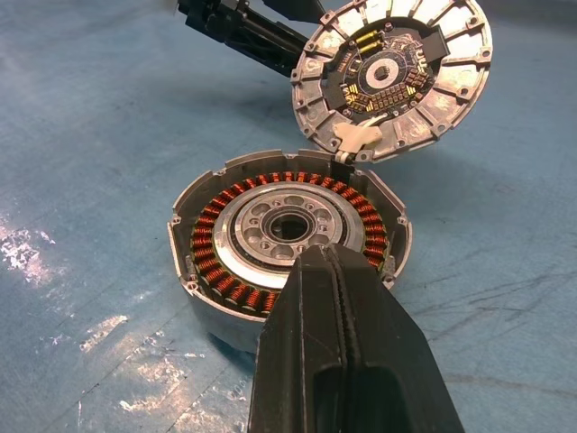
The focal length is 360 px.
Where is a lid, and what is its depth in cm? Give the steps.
Position in the image: (391, 72)
Opposite edges: (291, 80), (486, 80)
Apparent size = 486 - 291 = 195 px
True size ≈ 9.3 cm
Distance from the camera = focal length × true size / apparent size = 360 × 9.3 / 195 = 17.2 cm
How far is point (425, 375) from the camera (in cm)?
6.0
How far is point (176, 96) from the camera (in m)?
0.295
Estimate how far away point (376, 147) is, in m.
0.165
